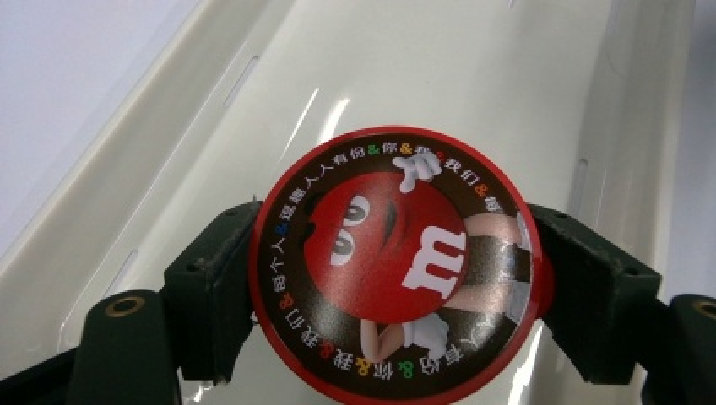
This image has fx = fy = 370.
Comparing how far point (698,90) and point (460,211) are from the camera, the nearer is point (460,211).
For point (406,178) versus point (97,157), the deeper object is point (97,157).
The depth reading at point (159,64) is 15.7 cm.
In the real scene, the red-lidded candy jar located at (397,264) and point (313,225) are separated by 1.9 cm, point to point.
